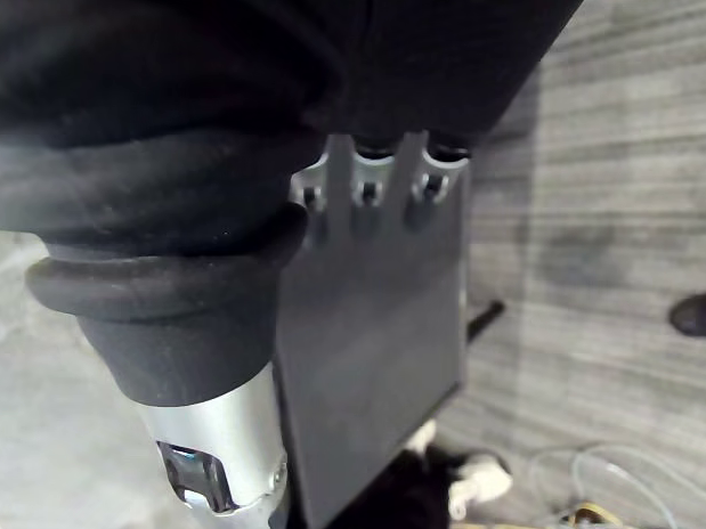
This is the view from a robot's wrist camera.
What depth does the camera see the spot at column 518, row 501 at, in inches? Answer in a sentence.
The z-distance from the camera to the spot at column 518, row 501 is 32.2 inches.
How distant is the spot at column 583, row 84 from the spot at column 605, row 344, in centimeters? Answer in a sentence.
From the spot at column 605, row 344 to the spot at column 583, row 84 it is 41.9 centimeters.
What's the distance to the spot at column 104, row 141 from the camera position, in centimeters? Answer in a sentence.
The depth of the spot at column 104, row 141 is 4.2 centimeters.
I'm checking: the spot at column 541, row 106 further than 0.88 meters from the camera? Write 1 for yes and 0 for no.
0
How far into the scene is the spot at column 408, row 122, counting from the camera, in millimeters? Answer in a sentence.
The camera is separated from the spot at column 408, row 122 by 81 millimeters.
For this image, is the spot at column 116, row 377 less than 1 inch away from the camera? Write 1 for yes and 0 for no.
0
